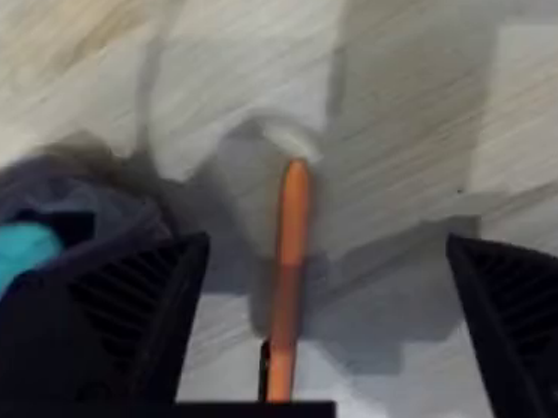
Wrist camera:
Quick one: depth of the orange pen at (291, 268), in inches? Round it. -> 9 inches.
Which object has the greater depth, point (414, 385) or point (542, 92)? -> Point (414, 385).
Would point (483, 225) be more than 4 inches from the camera in this shot? Reply YES or NO. -> YES.
How far away from the viewer does point (398, 211) sit, in inches? Round it. -> 9 inches.
Tell me how far into the scene point (444, 415) sits, measured from the camera. Measure in inches. Round it. -> 10 inches.
From the camera, how far is point (420, 285), in inches? Round it. -> 9 inches.
How far away does point (537, 238) sit from the point where this was shot, in inches? Round it. -> 9 inches.
